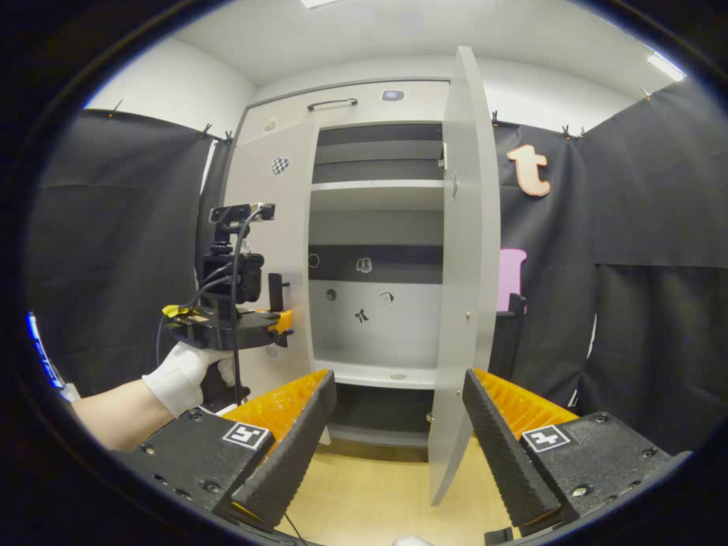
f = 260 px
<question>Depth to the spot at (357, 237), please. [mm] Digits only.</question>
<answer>802</answer>
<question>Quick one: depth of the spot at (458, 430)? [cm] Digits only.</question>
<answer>21.2</answer>
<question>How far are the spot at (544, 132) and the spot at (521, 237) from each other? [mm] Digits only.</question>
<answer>688</answer>
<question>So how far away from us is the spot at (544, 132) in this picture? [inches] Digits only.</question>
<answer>32.6</answer>
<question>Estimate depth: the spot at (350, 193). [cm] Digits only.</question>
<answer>51.4</answer>
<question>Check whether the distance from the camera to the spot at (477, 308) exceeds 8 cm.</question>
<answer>Yes.</answer>
